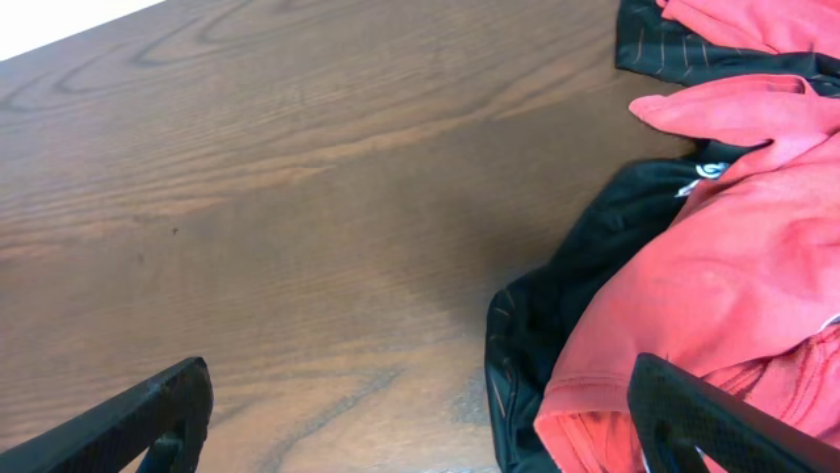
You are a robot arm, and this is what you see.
The straight-line distance between the gripper tips and the red fabric at x=709, y=264 is 21.8cm.
